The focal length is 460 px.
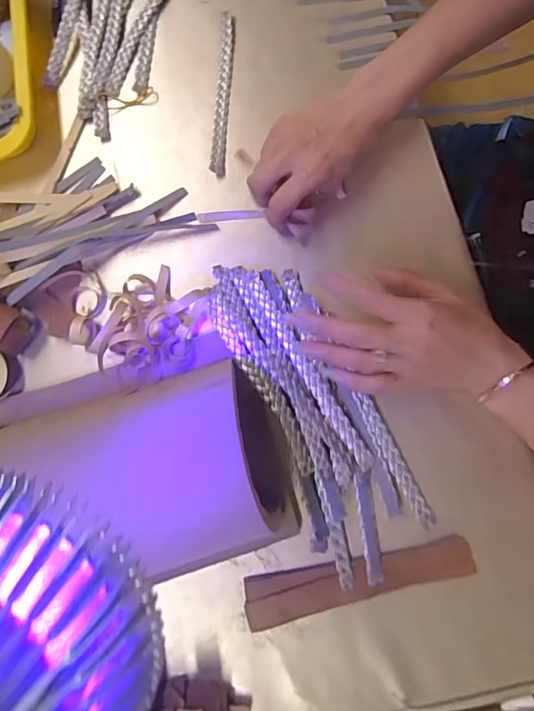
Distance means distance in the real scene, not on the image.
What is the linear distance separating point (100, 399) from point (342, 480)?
194 mm

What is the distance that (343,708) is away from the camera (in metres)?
0.39

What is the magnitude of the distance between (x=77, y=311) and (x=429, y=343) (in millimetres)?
283

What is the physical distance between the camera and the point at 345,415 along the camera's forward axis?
376 millimetres

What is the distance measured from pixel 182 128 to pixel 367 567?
385 mm

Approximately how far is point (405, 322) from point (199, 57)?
310 mm

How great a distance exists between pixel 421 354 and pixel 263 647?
0.24m

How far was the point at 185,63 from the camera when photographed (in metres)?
0.38

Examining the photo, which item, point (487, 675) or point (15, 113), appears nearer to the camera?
point (15, 113)

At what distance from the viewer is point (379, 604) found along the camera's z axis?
393mm

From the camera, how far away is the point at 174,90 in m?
0.38

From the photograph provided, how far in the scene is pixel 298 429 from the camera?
376 millimetres

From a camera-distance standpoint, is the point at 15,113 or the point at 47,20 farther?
the point at 47,20

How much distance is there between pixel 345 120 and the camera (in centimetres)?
32.8

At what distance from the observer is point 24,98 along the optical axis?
0.36 metres

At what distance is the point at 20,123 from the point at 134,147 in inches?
3.84

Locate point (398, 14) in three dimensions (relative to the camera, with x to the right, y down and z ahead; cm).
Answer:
(12.8, -32.8, 37.3)

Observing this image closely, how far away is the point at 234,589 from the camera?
39.6cm

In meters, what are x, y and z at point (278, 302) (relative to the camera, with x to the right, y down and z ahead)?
(0.009, -0.050, 0.378)

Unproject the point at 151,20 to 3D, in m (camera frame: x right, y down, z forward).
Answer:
(-0.114, -0.332, 0.384)
